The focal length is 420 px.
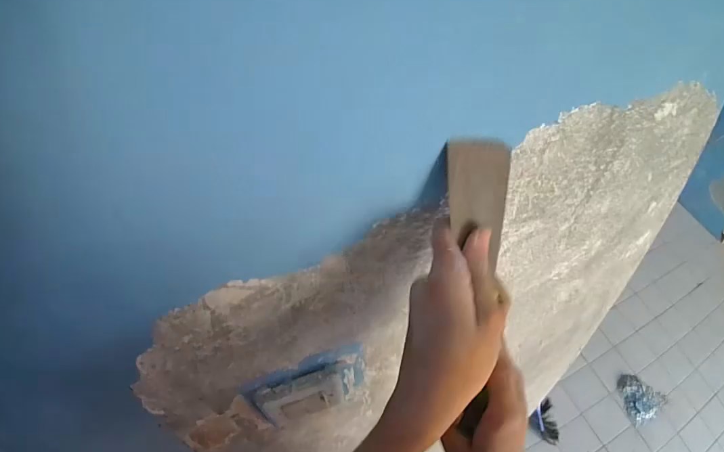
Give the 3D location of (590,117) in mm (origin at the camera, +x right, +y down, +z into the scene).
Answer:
(164, -84, 267)

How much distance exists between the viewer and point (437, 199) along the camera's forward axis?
0.865ft

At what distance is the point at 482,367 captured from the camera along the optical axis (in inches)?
8.68

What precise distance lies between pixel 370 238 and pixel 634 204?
1.046 ft

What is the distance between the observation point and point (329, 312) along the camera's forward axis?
0.298 metres

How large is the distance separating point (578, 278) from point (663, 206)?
0.495 feet

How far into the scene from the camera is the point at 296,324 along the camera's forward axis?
0.297 metres

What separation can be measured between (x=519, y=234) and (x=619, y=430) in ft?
6.128

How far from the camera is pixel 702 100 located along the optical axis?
30.8 cm

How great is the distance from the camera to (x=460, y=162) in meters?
0.238

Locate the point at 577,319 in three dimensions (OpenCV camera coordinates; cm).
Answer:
(32.8, 14.0, 56.9)

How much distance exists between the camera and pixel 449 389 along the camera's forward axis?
0.712 ft

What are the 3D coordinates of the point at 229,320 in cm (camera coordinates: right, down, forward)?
(-8.8, 6.1, 26.2)

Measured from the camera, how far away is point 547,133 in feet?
0.861

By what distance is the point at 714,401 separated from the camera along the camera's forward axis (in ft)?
5.102
